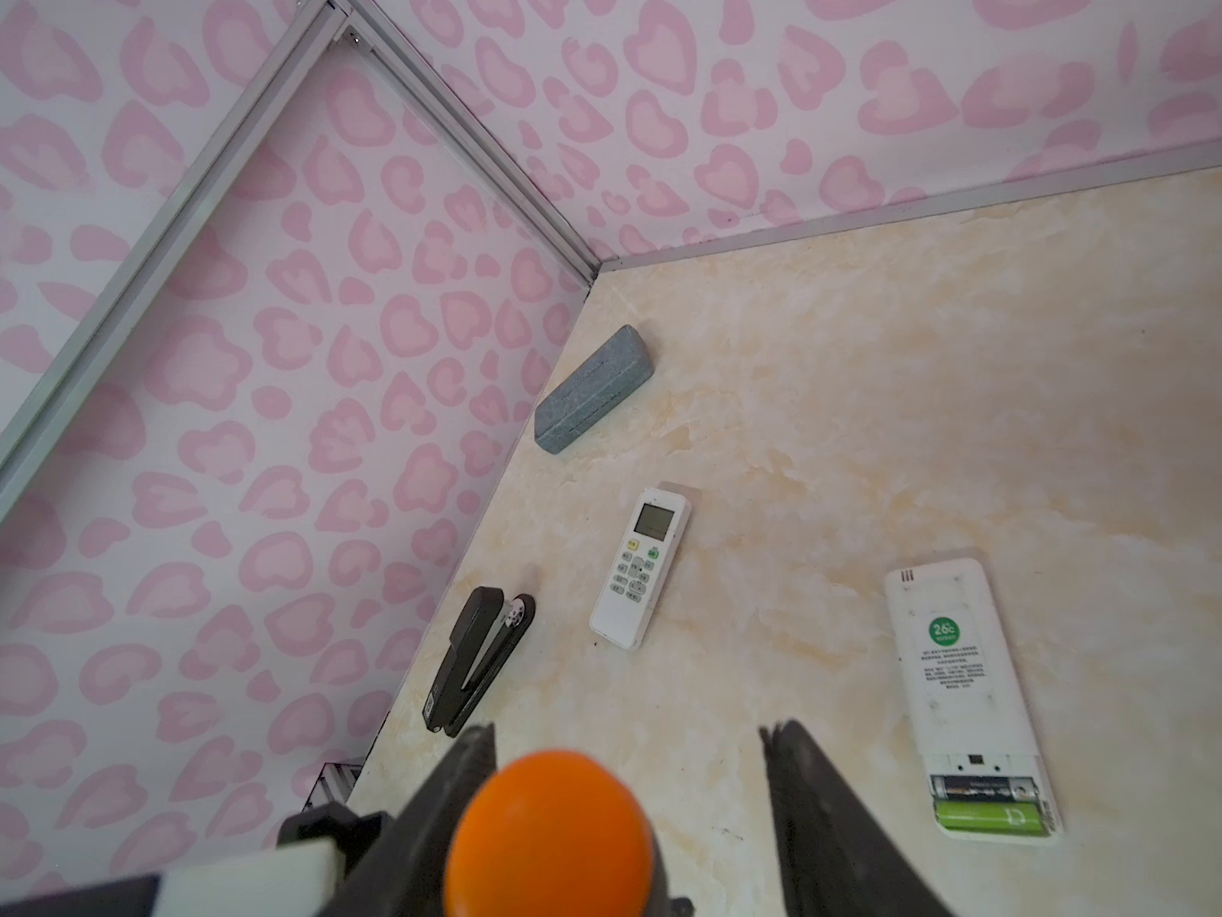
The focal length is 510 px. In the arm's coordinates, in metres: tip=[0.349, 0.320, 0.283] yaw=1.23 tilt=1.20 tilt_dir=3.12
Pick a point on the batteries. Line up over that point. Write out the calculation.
Batteries: at (992, 818)
Going straight down, the gripper lands at: (937, 810)
Offset right in the picture ≈ 0.023 m
Offset up in the picture ≈ -0.005 m
Picture right, in the arm's axes = (cos(yaw), sin(yaw)) = (cos(1.23), sin(1.23)) = (0.334, 0.942)
Picture up, in the arm's axes = (-sin(yaw), cos(yaw)) = (-0.942, 0.334)
Move = offset right × picture right + offset up × picture up = 0.023 × (0.334, 0.942) + (-0.005) × (-0.942, 0.334) = (0.012, 0.020) m
Target = tip + move = (0.349, 0.320) + (0.012, 0.020) = (0.361, 0.340) m
Length of the move = √(0.012² + 0.020²) = 0.023 m
Lined up to begin with (within 0.02 m)? 0.023 ≥ 0.02, so no
